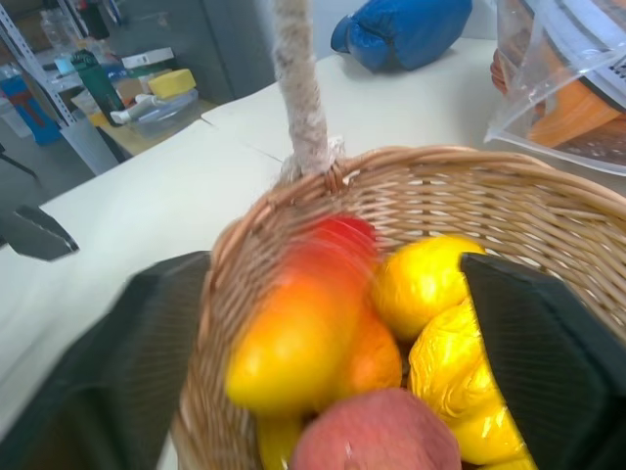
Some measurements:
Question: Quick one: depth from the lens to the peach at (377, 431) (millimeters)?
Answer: Its depth is about 130 millimeters.

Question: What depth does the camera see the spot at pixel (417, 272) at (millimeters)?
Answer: Roughly 207 millimeters from the viewpoint.

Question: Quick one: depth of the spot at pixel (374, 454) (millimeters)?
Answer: It's 124 millimeters away.

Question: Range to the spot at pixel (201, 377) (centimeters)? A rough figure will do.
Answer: 16 centimeters, roughly.

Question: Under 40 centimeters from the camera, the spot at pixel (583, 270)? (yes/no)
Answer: Yes

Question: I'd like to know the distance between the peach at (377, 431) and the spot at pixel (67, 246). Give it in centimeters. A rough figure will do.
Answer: About 15 centimeters apart.

